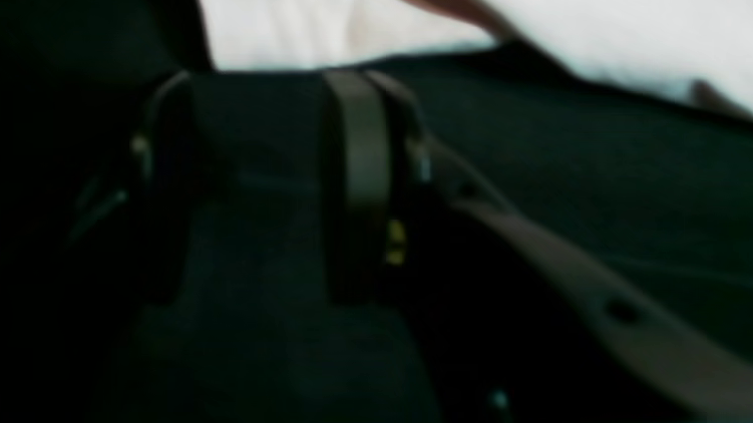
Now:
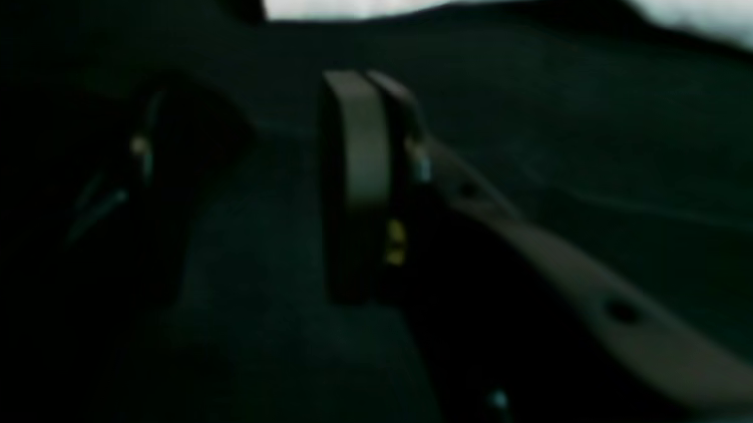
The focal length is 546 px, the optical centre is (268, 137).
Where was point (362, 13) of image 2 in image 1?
[306, 64]
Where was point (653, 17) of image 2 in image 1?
[576, 71]
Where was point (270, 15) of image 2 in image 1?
[218, 66]
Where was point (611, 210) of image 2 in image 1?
hidden
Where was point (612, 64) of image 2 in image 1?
[542, 114]
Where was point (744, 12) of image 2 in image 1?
[659, 68]
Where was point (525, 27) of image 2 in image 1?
[460, 78]
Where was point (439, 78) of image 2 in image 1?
hidden
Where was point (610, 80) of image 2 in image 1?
[540, 129]
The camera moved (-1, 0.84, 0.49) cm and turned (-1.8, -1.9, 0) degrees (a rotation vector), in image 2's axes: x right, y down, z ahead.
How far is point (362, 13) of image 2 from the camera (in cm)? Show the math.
In image 1: (306, 64)
Lens distortion: small
Corrected for the turn = (306, 64) rotated by (1.8, 1.9, 0) degrees = (324, 46)
Shift in x = 324 − 362 = -38 px
Pixels from centre = 324 − 268 = 56 px
Depth = (focal length × move right − pixels from centre × move ahead) ÷ shift = (546 × (-1) − 56 × 0.49) ÷ (-38) = (-546 − 27.44) ÷ (-38) = -573.44 ÷ (-38) = 15.1 cm
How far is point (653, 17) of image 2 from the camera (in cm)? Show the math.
In image 1: (576, 71)
Lens distortion: small
Corrected for the turn = (576, 71) rotated by (1.8, 1.9, 0) degrees = (602, 52)
Shift in x = 602 − 653 = -51 px
Pixels from centre = 602 − 268 = 334 px
Depth = (focal length × move right − pixels from centre × move ahead) ÷ shift = (546 × (-1) − 334 × 0.49) ÷ (-51) = (-546 − 163.66) ÷ (-51) = -709.66 ÷ (-51) = 13.9 cm
